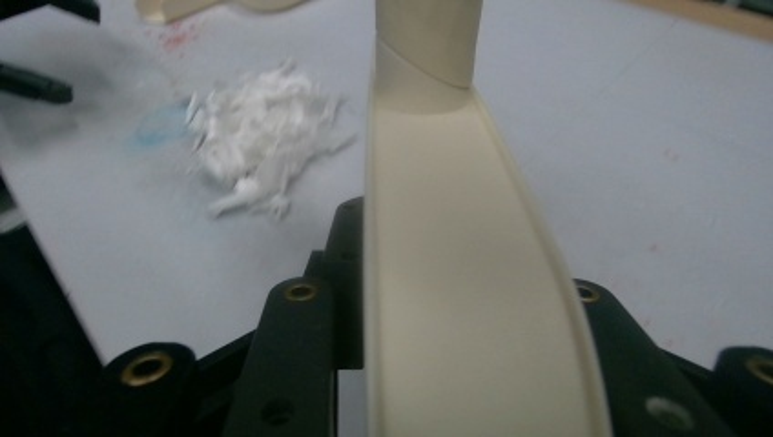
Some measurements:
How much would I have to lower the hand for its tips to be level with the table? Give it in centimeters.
8.8
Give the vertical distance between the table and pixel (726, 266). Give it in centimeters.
0.0
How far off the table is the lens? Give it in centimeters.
18.1
